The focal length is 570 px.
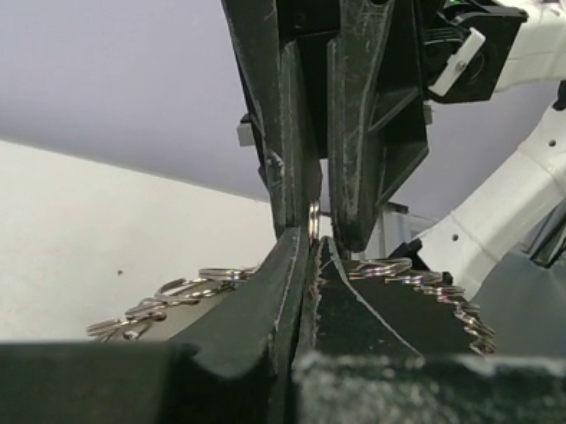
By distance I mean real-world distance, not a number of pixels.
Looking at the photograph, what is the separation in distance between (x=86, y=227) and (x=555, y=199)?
1.688 ft

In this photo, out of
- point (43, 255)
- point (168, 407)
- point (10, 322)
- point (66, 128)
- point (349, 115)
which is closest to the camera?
point (168, 407)

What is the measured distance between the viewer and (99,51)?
75.4 centimetres

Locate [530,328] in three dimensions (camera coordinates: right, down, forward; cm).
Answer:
(31.7, 14.9, 70.7)

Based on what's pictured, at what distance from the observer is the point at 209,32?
2.372 ft

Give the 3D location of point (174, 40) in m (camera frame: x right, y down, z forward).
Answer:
(-0.140, -0.222, 0.735)

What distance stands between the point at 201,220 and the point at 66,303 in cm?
20.2

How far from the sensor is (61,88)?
79.1cm

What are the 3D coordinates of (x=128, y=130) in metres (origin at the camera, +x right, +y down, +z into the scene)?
(-0.219, -0.117, 0.818)

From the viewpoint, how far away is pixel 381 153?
19.6 centimetres

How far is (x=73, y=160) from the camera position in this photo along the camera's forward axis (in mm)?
782

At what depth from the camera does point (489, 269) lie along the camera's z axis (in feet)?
1.684

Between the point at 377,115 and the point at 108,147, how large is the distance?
2.341ft

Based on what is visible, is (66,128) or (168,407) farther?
(66,128)

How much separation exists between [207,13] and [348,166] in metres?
0.608

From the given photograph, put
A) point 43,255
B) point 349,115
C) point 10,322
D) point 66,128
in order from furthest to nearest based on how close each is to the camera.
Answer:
point 66,128 > point 43,255 > point 10,322 > point 349,115

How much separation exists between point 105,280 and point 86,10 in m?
0.349

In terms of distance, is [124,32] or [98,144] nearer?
[124,32]

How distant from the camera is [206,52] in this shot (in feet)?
2.425

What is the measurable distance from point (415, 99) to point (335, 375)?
7.20 inches

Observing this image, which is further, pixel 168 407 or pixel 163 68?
pixel 163 68

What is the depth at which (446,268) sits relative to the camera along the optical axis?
19.73 inches

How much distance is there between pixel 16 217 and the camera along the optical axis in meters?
0.675
